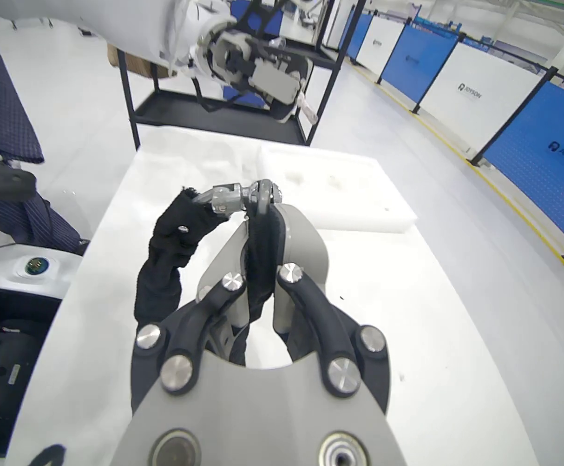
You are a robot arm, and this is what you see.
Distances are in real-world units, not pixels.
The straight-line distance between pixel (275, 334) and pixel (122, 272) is 21.3cm.
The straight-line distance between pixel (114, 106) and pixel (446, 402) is 238.6cm.
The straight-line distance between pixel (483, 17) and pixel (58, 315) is 587.1cm.
